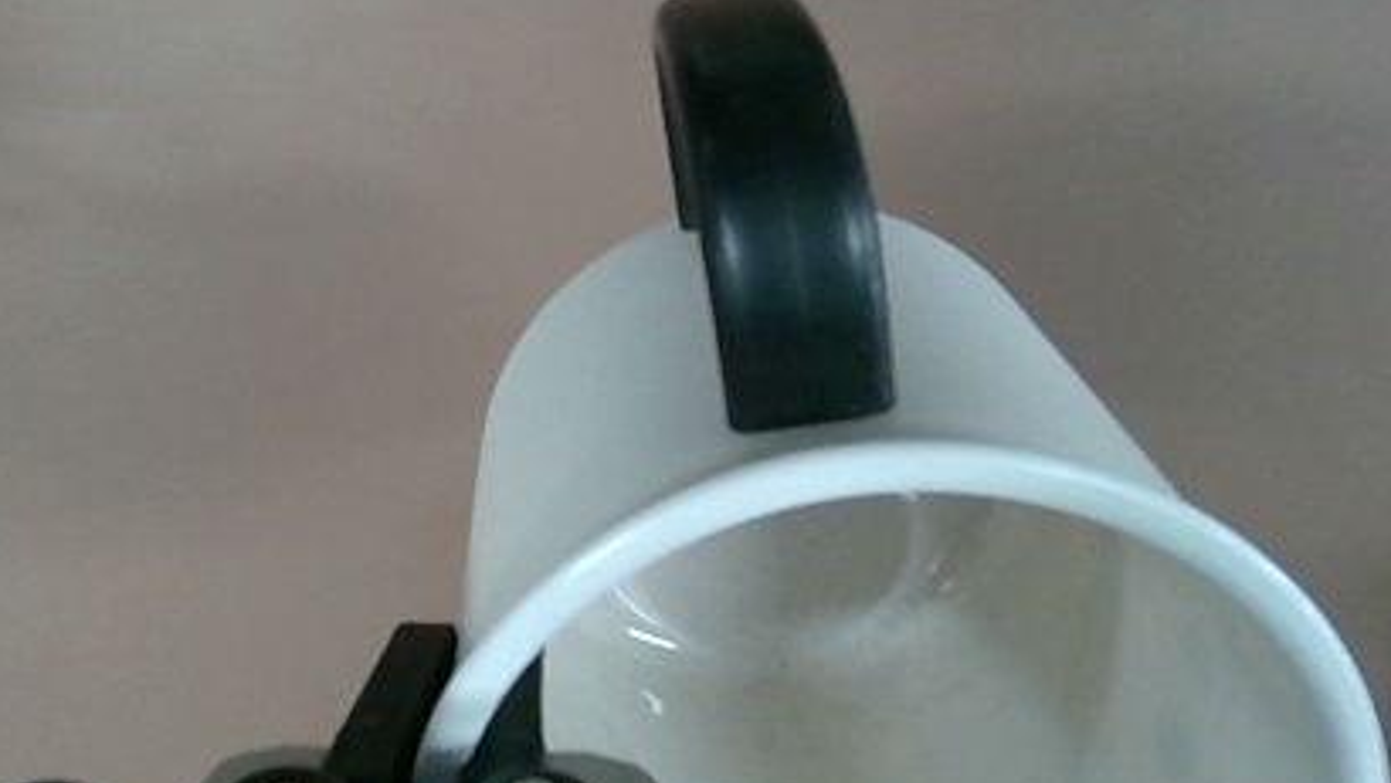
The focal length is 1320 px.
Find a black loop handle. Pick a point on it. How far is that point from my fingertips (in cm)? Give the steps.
Where the fingertips would meet: pixel (454, 744), depth: about 16.4 cm
Black loop handle: pixel (771, 198), depth: about 11.9 cm
Forward = object depth - fingertip depth = 11.9 - 16.4 = -4.5 cm
Right of the fingertips: about 3.2 cm
Down from the fingertips: about -6.7 cm
Distance = sqrt(forward^2 + right^2 + down^2) = sqrt((-4.5)^2 + 3.2^2 + (-6.7)^2) = 8.7 cm
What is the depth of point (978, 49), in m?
0.377
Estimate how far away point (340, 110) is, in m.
0.387
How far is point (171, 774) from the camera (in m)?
0.433
